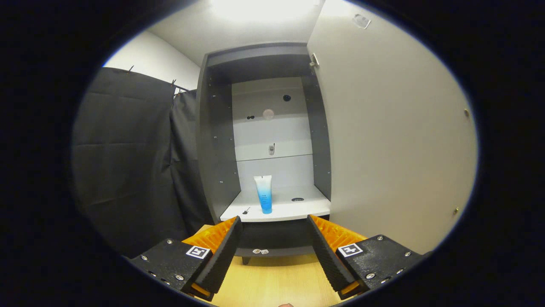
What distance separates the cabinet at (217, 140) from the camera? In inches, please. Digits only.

17.7

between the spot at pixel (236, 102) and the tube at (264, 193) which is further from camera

spot at pixel (236, 102)

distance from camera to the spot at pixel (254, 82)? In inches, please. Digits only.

23.7

